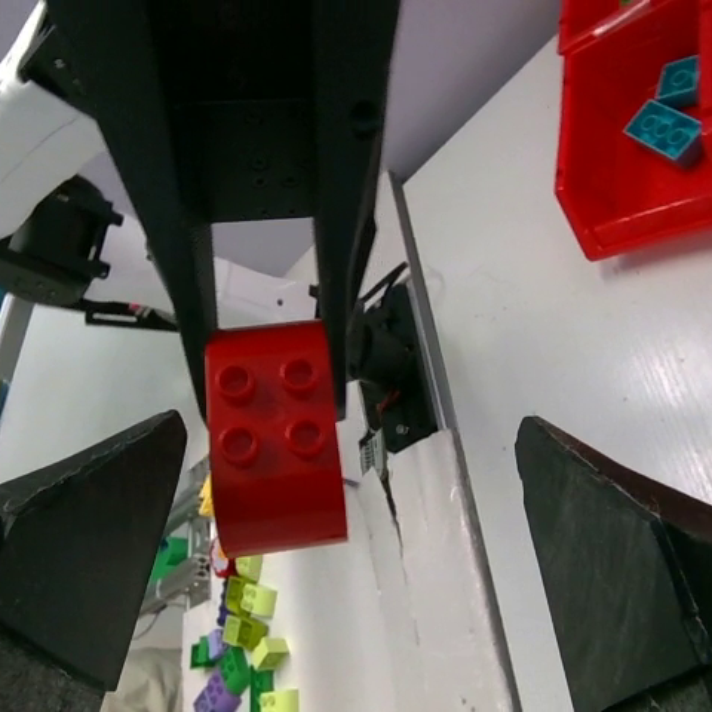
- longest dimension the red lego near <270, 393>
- 0.058 m
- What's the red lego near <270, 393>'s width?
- 0.031 m
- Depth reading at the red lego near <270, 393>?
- 0.148 m
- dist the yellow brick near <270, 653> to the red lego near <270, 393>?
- 0.655 m
